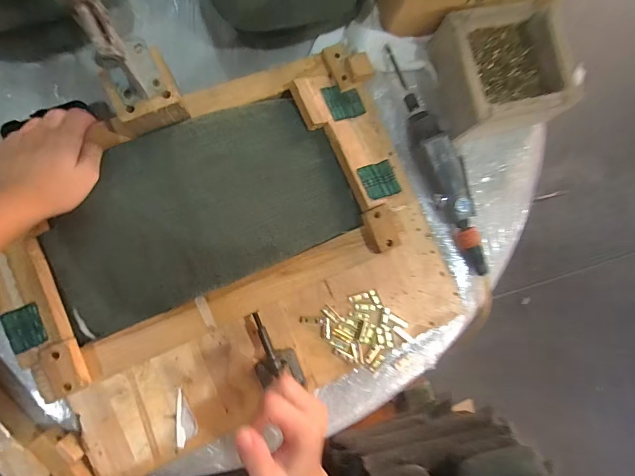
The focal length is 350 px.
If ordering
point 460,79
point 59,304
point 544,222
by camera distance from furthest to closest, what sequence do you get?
point 544,222
point 460,79
point 59,304

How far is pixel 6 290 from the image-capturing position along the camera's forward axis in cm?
39.6

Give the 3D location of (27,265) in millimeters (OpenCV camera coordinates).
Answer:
(-328, 31, 396)

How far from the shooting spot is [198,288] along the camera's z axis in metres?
0.423

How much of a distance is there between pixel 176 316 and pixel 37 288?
0.503 ft

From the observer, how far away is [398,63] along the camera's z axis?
0.536m

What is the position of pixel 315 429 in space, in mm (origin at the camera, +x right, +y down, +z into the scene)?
(-2, 187, 333)

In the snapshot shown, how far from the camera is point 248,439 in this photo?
294 mm

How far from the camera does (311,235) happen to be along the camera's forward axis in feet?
1.471

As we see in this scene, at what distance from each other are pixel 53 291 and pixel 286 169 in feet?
1.006

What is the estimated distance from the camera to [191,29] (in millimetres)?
523

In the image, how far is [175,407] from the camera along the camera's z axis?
448 millimetres

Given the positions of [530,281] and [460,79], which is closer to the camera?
[460,79]

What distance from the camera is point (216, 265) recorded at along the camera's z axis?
1.383 ft

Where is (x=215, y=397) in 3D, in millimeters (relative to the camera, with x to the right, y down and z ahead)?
(-136, 213, 458)

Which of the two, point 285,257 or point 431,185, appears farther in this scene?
point 431,185

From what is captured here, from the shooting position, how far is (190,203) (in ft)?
1.392

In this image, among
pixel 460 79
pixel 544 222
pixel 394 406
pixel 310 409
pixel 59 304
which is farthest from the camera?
pixel 544 222

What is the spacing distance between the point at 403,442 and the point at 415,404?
0.190 m

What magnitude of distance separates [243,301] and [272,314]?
0.176ft

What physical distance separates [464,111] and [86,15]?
0.455m

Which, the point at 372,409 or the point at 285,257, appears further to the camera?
the point at 372,409

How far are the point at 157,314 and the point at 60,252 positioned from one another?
131 millimetres
